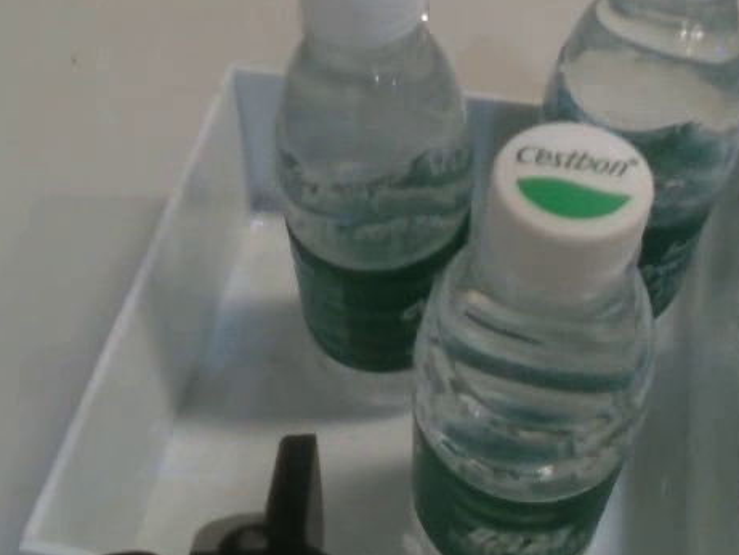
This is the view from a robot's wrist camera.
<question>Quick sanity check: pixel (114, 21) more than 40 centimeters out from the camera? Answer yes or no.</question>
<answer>yes</answer>
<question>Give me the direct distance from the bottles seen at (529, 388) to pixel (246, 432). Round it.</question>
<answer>approx. 17 centimeters</answer>
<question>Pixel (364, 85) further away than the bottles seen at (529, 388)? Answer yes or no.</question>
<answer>yes</answer>
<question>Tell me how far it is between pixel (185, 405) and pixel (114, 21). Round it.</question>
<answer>approx. 23 centimeters</answer>
